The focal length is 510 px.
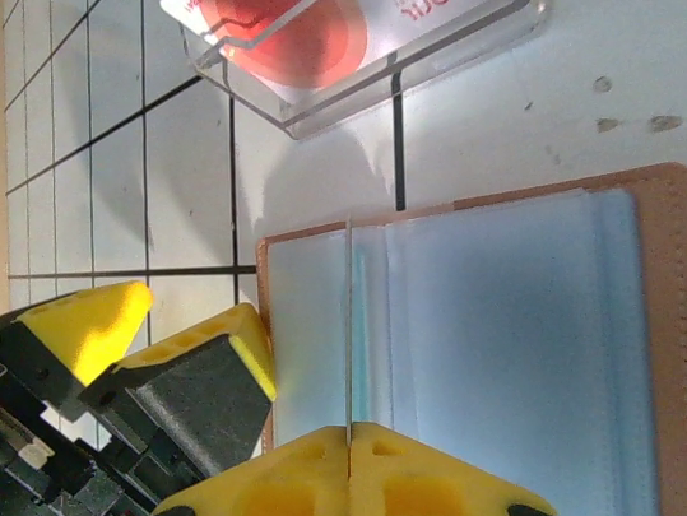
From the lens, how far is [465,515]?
0.204 feet

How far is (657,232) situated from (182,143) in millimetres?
232

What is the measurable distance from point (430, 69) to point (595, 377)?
9.9cm

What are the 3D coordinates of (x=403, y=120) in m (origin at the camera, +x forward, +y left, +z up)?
(0.164, -0.019, 0.045)

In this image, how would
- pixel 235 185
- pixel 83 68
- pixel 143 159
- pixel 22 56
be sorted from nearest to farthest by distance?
1. pixel 235 185
2. pixel 143 159
3. pixel 83 68
4. pixel 22 56

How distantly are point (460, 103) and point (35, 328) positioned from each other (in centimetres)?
21.6

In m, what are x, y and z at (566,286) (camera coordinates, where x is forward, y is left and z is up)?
(0.121, -0.054, -0.007)

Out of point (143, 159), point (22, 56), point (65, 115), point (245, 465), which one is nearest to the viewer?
point (245, 465)

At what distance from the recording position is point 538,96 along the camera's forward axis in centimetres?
13.2

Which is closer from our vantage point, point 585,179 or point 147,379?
point 585,179

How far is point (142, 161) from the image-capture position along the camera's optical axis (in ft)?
1.023

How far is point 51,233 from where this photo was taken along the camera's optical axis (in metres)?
0.458

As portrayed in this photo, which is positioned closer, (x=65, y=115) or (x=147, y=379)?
(x=147, y=379)

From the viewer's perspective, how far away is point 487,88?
14.2 cm

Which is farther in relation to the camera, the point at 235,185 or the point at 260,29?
the point at 235,185

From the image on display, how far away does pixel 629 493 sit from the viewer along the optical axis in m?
0.111

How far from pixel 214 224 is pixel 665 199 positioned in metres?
0.193

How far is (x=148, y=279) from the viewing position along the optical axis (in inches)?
12.04

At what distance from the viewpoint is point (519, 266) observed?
0.130 metres

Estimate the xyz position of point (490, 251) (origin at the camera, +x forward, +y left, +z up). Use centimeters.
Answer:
(13.7, -4.0, 0.2)

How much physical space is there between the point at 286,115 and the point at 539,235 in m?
0.108

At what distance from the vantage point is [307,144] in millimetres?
198

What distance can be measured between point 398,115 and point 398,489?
0.124 metres
